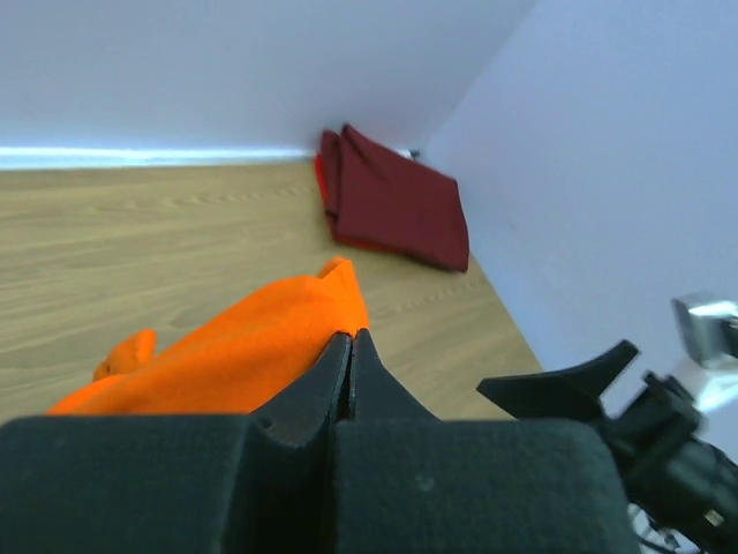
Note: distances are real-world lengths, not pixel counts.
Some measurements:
How distant is the spot at (424, 30) from the spot at (118, 301)?
Answer:
56.2 cm.
From the camera's point of view, how much farther is the spot at (235, 113) than the spot at (118, 301)?
Answer:
14.1 cm.
what is distance of the spot at (185, 32) to the camera
Answer:
50.7 cm.
Camera-to-spot at (24, 47) range?
Answer:
44.8 cm.
